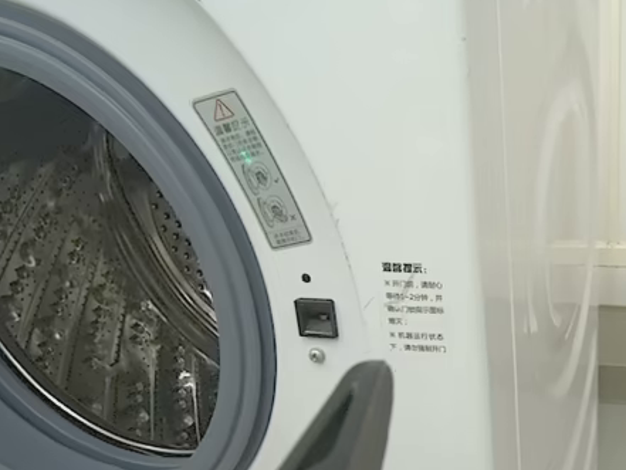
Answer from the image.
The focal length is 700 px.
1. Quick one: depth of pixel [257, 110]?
About 35.4 cm
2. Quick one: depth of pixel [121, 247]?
About 80.8 cm
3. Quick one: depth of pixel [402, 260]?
About 32.4 cm
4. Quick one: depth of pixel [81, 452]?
About 57.7 cm
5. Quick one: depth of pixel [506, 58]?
About 31.9 cm
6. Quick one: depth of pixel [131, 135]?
About 38.8 cm
